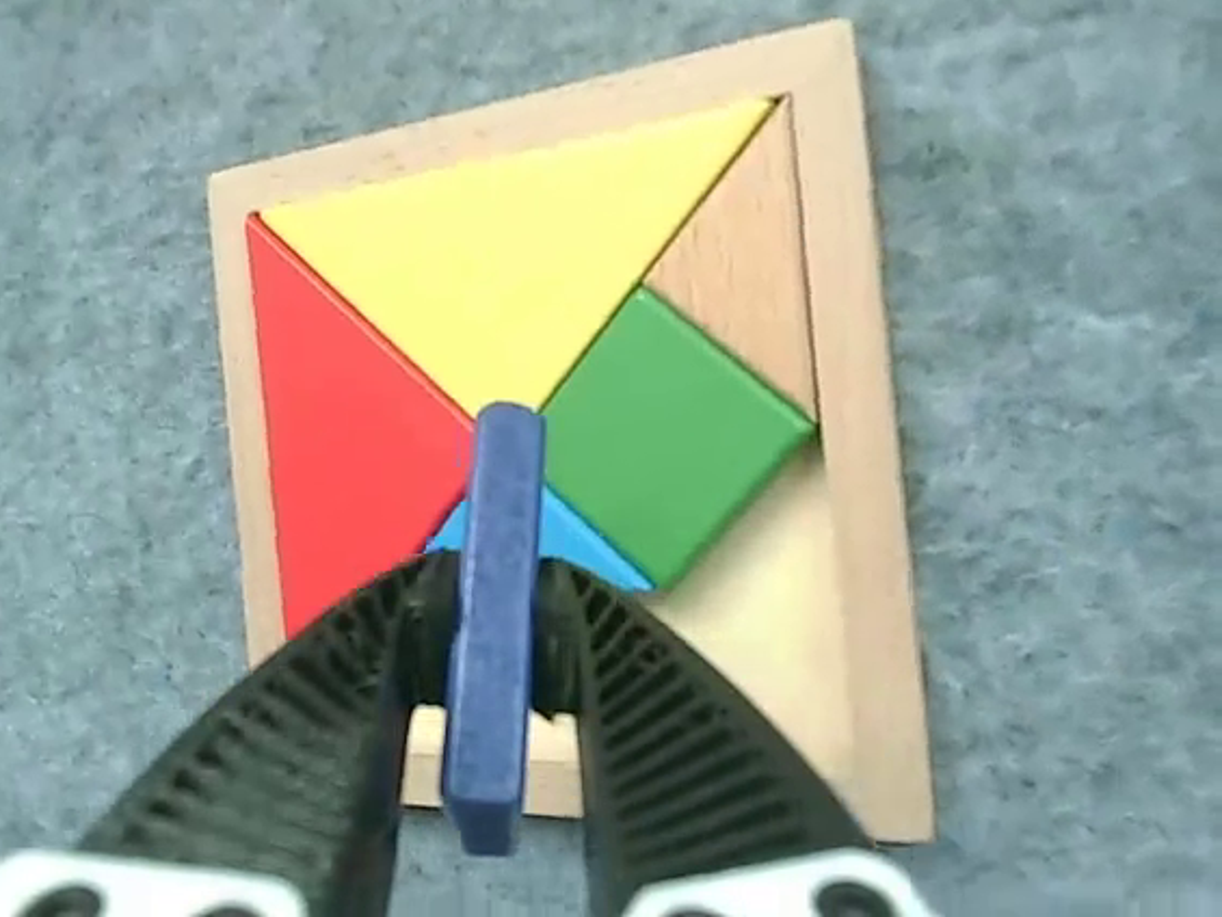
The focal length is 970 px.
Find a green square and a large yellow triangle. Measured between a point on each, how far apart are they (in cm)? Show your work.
Green square: at (667, 435), depth ≈ 15.1 cm
Large yellow triangle: at (489, 267), depth ≈ 16.3 cm
Difference across the image ≈ 4.0 cm
Depth difference = 16.3 - 15.1 = 1.2 cm
Total distance = sqrt(difference across the image^2 + depth difference^2) = sqrt(4.0^2 + 1.2^2) = 4.2 cm
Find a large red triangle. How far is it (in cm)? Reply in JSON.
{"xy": [368, 446], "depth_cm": 17.4}
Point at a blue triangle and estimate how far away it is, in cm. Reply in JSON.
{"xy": [565, 537], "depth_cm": 15.9}
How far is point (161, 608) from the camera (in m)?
0.209
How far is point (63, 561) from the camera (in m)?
0.221
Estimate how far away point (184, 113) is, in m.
0.203
